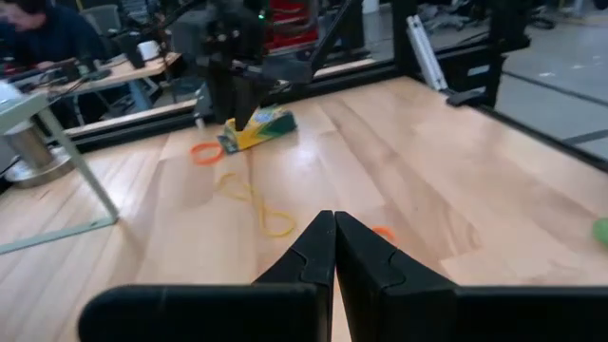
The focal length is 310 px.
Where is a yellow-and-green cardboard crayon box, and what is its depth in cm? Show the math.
Pixel: (271, 123)
Endpoints: (219, 141), (291, 113)
Size in pixels = sqrt((291 - 219)^2 + (141 - 113)^2) = 77 px
Real size: about 12.2 cm
Depth = focal length * real size / size in pixels = 310 * 12.2 / 77 = 49.1 cm
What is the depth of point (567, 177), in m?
0.290
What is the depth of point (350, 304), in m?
0.081
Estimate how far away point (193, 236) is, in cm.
31.4
